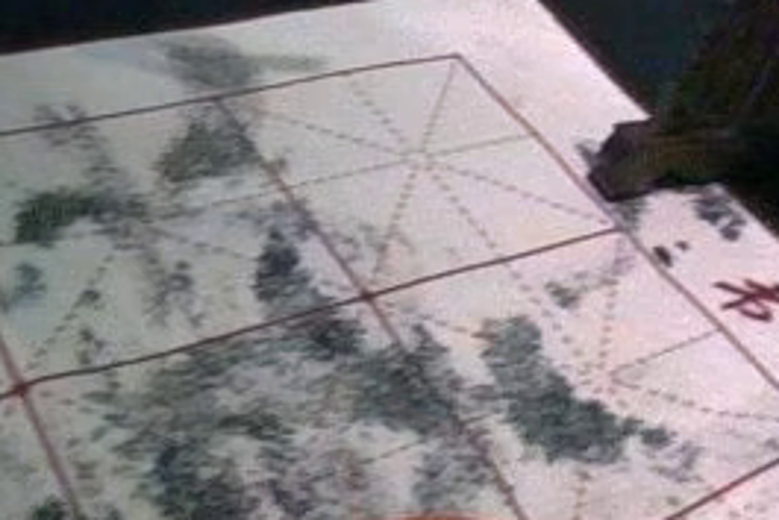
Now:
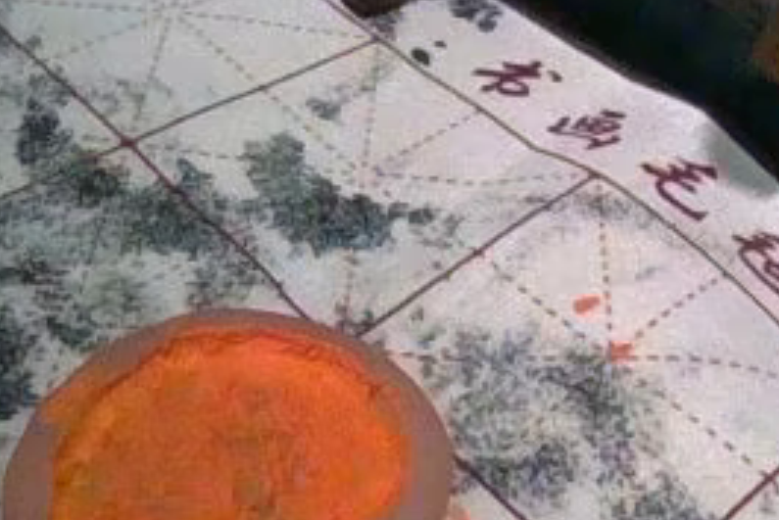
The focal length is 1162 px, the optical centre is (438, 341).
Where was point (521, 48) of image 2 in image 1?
[765, 267]
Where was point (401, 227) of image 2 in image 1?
[634, 446]
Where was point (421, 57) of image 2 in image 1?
[664, 256]
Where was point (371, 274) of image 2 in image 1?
[603, 495]
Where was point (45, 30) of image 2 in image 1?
[292, 153]
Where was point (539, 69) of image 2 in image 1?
out of view
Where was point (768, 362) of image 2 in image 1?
out of view
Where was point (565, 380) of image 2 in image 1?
out of view
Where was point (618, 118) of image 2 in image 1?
out of view
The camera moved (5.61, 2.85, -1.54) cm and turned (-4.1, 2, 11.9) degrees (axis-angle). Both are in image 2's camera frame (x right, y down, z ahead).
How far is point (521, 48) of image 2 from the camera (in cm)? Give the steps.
In image 1: (765, 267)
Lens distortion: small
Corrected for the turn = (765, 267) rotated by (4.1, -2, -11.9) degrees = (694, 123)
Parallax in x = 694 - 521 = 173 px
Pixels from centre = 694 - 438 = 256 px
Depth = (focal length * move right - pixels from centre * move ahead) / parallax = (1162 * 5.61 - 256 * (-1.54)) / 173 = (6518.82 - (-394.24)) / 173 = 6913.06 / 173 = 40.0 cm
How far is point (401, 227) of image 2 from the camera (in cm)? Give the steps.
In image 1: (634, 446)
Lens distortion: small
Corrected for the turn = (634, 446) rotated by (4.1, -2, -11.9) degrees = (601, 325)
Parallax in x = 601 - 401 = 200 px
Pixels from centre = 601 - 438 = 163 px
Depth = (focal length * move right - pixels from centre * move ahead) / parallax = (1162 * 5.61 - 163 * (-1.54)) / 200 = (6518.82 - (-251.02)) / 200 = 6769.84 / 200 = 33.8 cm
